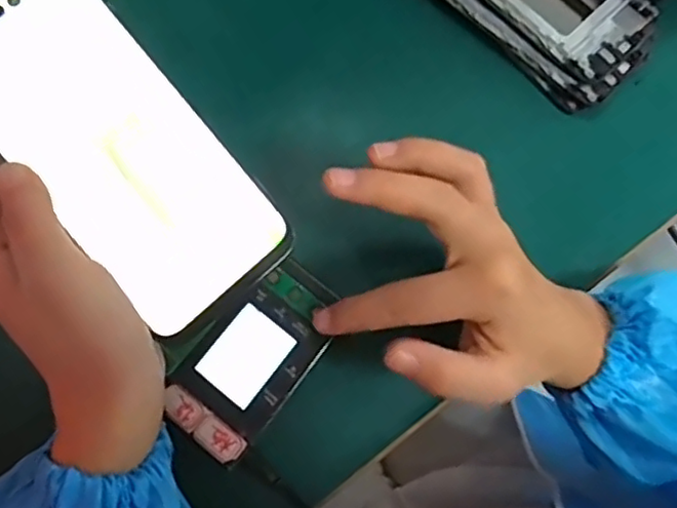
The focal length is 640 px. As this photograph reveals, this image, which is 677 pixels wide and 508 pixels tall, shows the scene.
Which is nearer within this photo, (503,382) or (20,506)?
(20,506)

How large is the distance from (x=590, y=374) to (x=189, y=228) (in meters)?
0.202

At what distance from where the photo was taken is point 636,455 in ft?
1.069

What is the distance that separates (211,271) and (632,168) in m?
0.301

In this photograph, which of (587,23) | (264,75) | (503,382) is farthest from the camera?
(264,75)

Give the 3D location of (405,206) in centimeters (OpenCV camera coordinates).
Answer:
(2.7, -1.9, 26.1)

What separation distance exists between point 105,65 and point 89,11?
23 mm

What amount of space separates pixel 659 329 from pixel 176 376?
225 millimetres

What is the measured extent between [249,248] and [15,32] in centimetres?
13.1

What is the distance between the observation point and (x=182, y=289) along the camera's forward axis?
262mm

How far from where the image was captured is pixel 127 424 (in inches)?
9.64

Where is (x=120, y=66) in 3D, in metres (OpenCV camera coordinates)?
(-0.091, -0.079, 0.257)

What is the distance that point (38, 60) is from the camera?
24.8 cm

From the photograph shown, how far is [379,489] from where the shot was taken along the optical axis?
52.6cm

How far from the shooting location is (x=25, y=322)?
229 mm

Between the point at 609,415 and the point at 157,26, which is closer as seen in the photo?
the point at 609,415

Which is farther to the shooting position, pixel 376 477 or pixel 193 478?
pixel 376 477

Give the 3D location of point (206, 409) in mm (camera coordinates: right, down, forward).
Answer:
(-62, 73, 301)

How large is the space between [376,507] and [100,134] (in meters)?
0.371

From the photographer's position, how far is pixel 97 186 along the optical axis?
25.2 centimetres

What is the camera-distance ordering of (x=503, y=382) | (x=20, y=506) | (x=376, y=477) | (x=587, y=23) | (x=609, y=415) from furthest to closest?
1. (x=376, y=477)
2. (x=587, y=23)
3. (x=609, y=415)
4. (x=503, y=382)
5. (x=20, y=506)

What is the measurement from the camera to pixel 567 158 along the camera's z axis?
450mm

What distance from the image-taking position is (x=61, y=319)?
226mm
